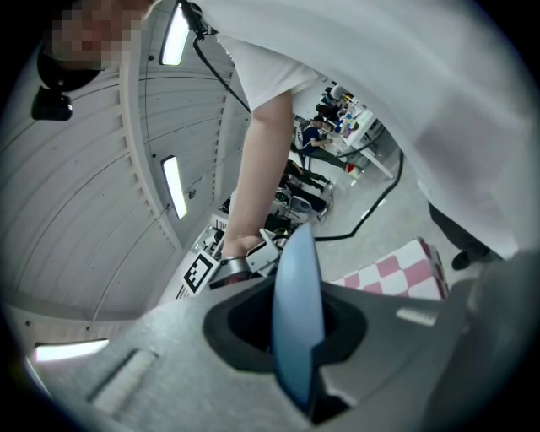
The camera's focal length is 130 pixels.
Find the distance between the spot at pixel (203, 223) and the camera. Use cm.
Close to 346.7 centimeters.
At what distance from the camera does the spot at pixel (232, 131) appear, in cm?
The spot at pixel (232, 131) sits about 301.7 centimeters away.
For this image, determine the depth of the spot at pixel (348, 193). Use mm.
2119 millimeters from the camera.
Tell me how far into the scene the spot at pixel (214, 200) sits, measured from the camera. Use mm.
3962 millimeters from the camera.
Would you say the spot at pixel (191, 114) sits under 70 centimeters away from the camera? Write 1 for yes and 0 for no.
0
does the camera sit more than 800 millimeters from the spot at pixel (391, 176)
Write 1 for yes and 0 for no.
1
